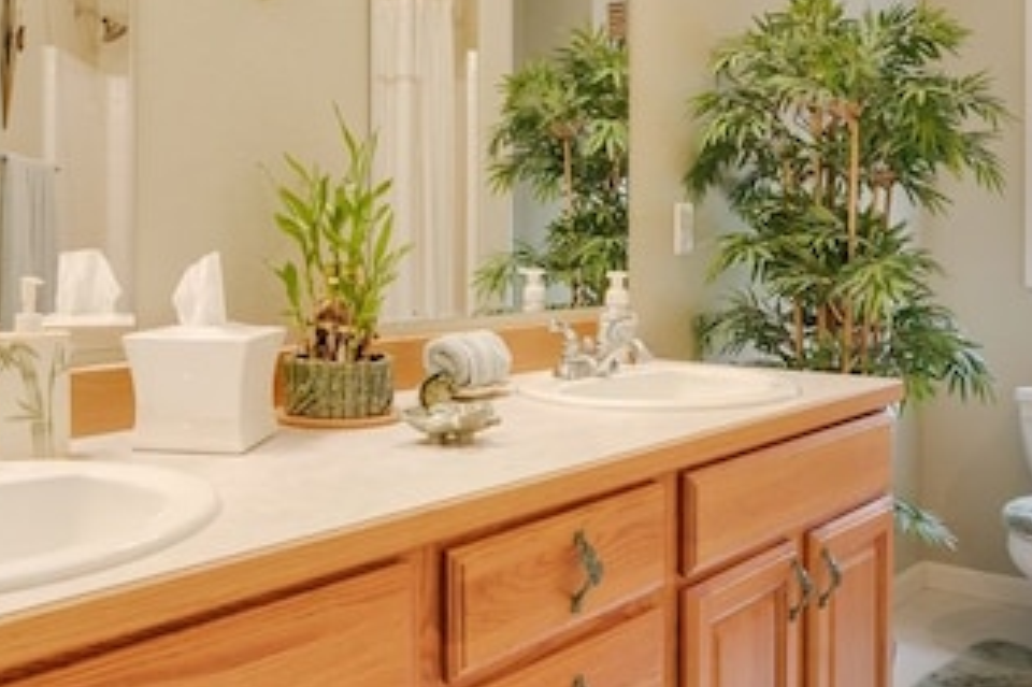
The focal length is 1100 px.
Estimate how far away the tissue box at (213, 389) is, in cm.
130.4
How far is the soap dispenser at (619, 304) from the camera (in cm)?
211.3
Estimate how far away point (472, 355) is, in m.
1.706
